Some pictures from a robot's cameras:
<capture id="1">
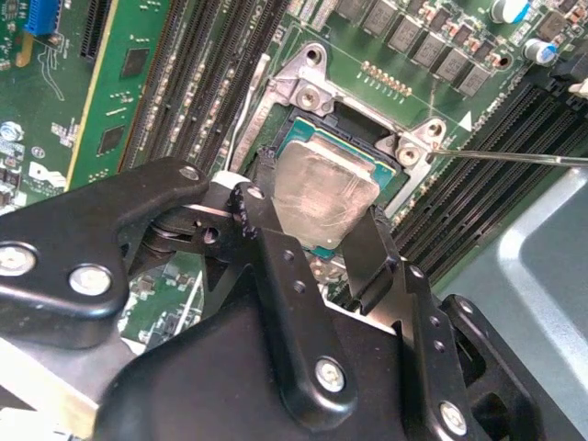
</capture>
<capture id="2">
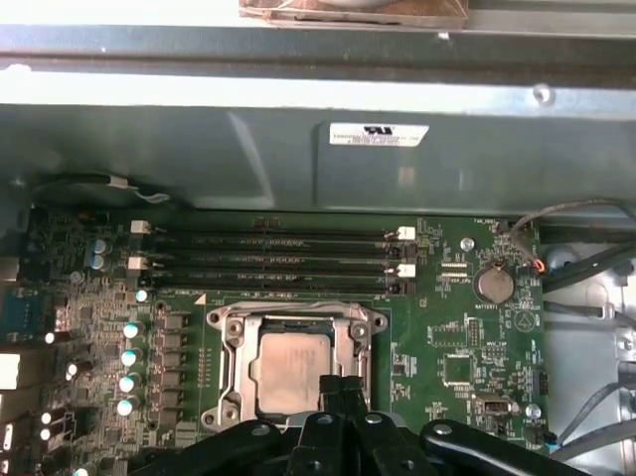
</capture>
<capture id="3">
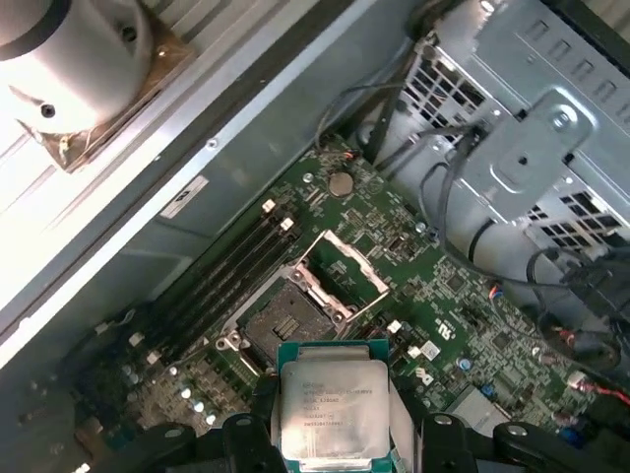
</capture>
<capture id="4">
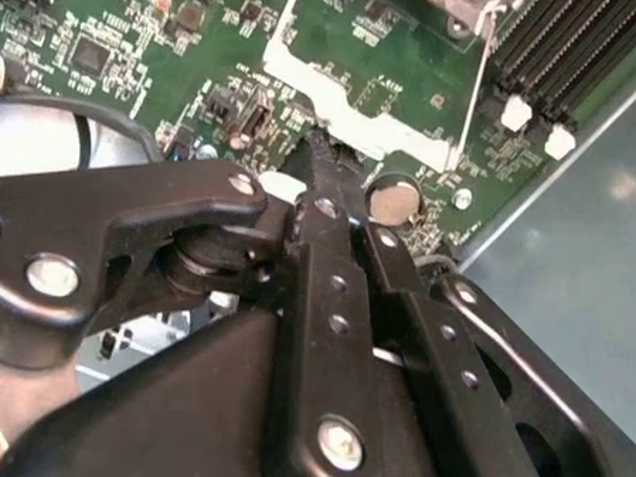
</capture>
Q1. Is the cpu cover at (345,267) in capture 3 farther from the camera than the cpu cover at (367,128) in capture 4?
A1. Yes

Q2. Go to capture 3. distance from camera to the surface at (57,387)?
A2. 26.9 cm

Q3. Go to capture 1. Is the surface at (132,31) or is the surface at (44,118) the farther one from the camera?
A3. The surface at (44,118)

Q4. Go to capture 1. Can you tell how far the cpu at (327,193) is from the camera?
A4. 14.5 cm

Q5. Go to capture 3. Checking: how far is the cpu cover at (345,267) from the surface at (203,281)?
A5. 11.6 cm

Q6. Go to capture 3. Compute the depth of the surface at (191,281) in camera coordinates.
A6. 32.0 cm

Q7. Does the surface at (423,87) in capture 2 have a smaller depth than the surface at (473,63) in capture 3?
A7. Yes

